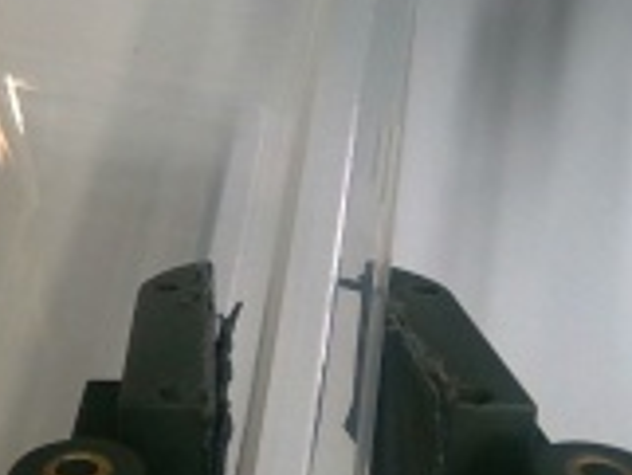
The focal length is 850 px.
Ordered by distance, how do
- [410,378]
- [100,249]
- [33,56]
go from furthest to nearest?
[33,56]
[100,249]
[410,378]

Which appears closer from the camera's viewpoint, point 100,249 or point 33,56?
point 100,249

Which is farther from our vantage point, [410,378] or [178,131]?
[178,131]

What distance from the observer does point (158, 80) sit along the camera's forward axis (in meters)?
0.216

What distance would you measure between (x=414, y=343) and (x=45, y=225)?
13.3cm

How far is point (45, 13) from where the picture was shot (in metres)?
0.221

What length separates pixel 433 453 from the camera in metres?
0.077

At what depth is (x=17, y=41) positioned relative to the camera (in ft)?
0.710

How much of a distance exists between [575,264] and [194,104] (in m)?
0.100

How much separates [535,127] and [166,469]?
0.169 m

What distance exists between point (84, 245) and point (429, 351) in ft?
0.421

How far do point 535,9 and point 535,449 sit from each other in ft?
0.606

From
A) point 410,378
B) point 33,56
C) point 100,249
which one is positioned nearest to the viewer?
point 410,378

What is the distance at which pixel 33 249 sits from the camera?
19.3cm

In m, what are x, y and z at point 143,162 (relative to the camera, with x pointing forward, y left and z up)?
(0.206, 0.043, 0.018)

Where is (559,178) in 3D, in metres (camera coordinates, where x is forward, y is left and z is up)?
(0.217, -0.058, 0.014)

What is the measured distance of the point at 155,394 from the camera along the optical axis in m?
0.078

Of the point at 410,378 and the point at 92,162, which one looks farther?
the point at 92,162

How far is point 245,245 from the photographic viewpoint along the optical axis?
0.200 m

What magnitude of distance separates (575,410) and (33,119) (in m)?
0.144

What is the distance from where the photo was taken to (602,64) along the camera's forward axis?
0.233 m

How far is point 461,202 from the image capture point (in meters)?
0.211

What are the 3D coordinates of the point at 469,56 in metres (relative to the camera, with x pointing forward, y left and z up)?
(0.230, -0.039, 0.047)
